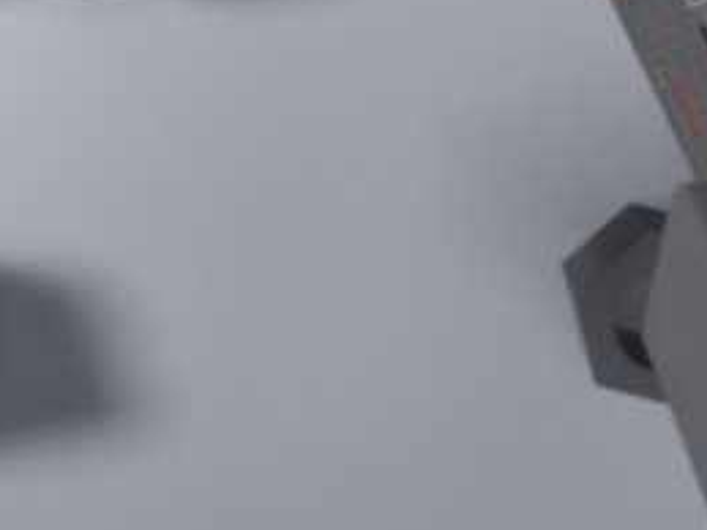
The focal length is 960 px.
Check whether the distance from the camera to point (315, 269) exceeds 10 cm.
Yes.
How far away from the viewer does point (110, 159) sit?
About 19.2 cm.
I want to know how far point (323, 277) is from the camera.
About 19.9 cm from the camera.
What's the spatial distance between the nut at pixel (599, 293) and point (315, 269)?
5.7 cm
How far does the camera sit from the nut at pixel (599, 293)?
17.8 cm or so.
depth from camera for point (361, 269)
I'd estimate 19.7 cm.
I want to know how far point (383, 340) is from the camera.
Roughly 20.3 cm from the viewpoint.
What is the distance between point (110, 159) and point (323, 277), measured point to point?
About 4.9 cm.
